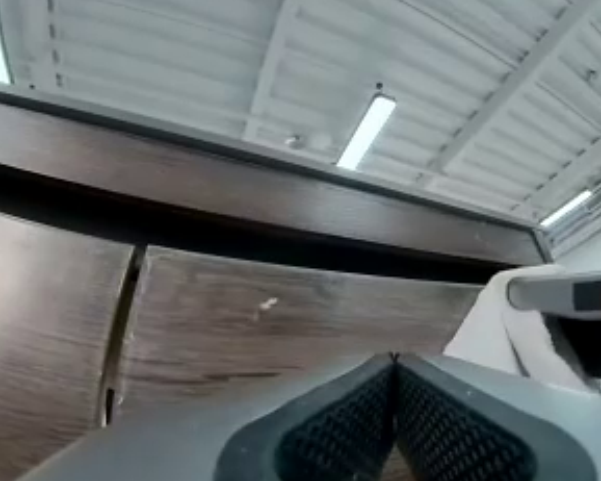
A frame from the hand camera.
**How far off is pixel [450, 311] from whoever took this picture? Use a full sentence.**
The estimated depth of pixel [450, 311] from the camera is 0.223 metres.

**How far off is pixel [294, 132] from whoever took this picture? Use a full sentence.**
The estimated depth of pixel [294, 132] from the camera is 2.997 metres.

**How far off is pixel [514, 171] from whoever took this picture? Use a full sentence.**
The estimated depth of pixel [514, 171] from the camera is 3.222 metres.

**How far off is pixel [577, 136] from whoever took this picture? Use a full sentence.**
The estimated depth of pixel [577, 136] from the camera is 2.598 metres.

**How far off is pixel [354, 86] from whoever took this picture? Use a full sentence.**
The estimated depth of pixel [354, 86] from the camera is 2.495 metres.

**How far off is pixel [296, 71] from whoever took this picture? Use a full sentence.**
The estimated depth of pixel [296, 71] from the camera is 2.422 metres.

